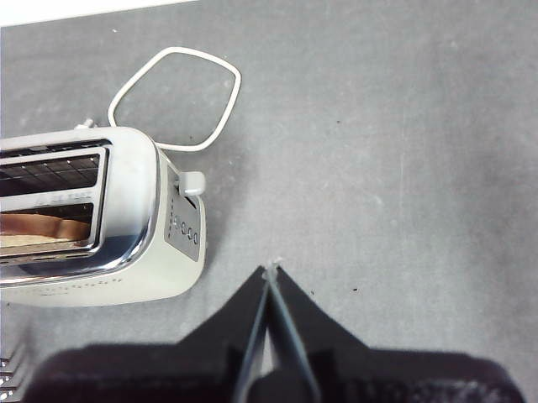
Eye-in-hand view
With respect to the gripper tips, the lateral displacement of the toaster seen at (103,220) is sixteen centimetres left.
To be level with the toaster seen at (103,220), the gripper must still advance twenty centimetres.
